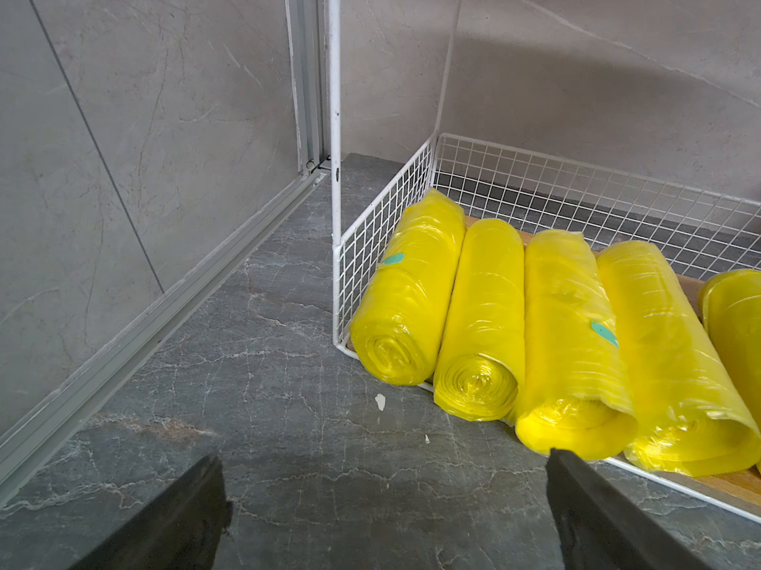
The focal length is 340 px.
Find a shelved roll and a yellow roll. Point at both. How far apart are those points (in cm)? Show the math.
Shelved roll: at (479, 372), depth ≈ 17.0 cm
Yellow roll: at (699, 437), depth ≈ 16.4 cm
Offset in the image plane ≈ 11.0 cm
Depth offset = 17.0 - 16.4 = 0.6 cm
Total distance = sqrt(offset in the image plane^2 + depth offset^2) = sqrt(11.0^2 + 0.6^2) = 11.0 cm
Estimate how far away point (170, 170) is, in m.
0.296
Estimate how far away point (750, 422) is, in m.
0.143
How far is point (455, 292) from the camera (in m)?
0.207
